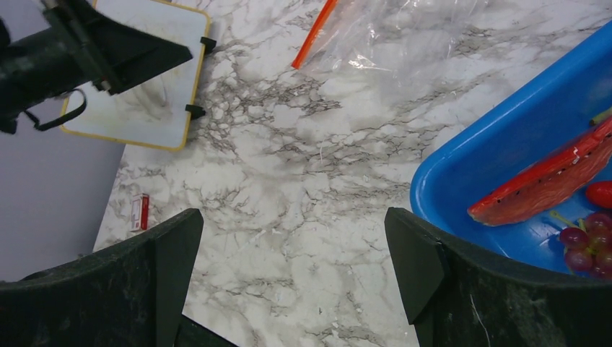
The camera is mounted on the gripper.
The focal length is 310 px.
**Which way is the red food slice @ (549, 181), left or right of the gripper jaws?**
Going by the photo, right.

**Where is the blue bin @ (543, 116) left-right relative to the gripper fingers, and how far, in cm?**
I'd say 20.0 centimeters to the right.

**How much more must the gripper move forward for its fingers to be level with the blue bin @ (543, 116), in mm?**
Around 115 millimeters to go.

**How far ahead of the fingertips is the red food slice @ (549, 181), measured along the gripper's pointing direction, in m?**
Approximately 0.090 meters.

